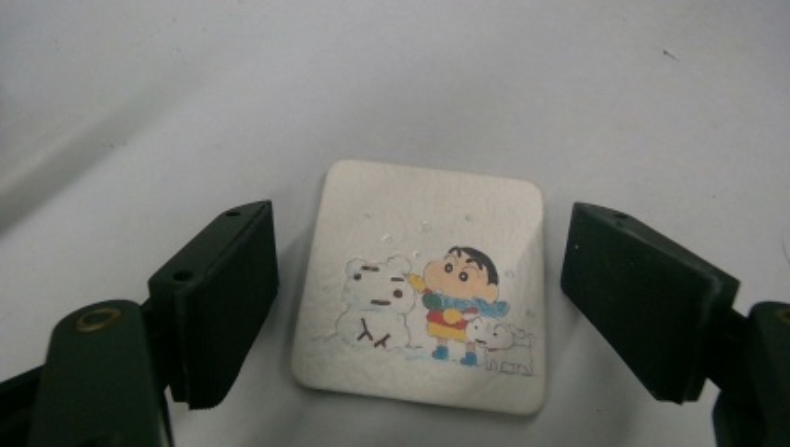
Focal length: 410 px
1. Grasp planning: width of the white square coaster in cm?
5.9cm
